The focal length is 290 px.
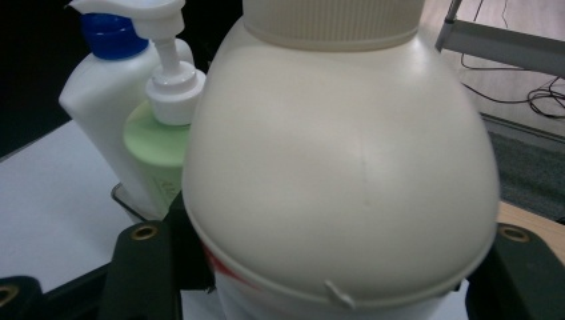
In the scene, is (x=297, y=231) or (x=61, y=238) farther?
(x=61, y=238)

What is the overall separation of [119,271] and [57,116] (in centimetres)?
69.8

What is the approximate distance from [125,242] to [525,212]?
46.3 cm

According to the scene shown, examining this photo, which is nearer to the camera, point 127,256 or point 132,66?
point 127,256

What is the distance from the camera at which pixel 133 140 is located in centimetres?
16.9

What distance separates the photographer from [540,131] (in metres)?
1.36

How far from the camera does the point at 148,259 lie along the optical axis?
0.224 feet

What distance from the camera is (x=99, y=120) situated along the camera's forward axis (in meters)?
0.19

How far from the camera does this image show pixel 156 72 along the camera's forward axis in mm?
160

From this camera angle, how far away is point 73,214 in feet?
1.15

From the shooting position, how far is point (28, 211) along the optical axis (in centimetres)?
35.4

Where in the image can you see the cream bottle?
(340, 166)

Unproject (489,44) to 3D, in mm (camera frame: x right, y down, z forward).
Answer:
(923, -510, 1276)

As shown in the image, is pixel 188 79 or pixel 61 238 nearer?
pixel 188 79

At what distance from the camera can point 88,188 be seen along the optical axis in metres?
0.38

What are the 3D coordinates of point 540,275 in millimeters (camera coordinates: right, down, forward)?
(56, 25, 63)

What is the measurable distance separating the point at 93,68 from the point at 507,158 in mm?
1544

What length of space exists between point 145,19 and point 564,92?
2162 millimetres
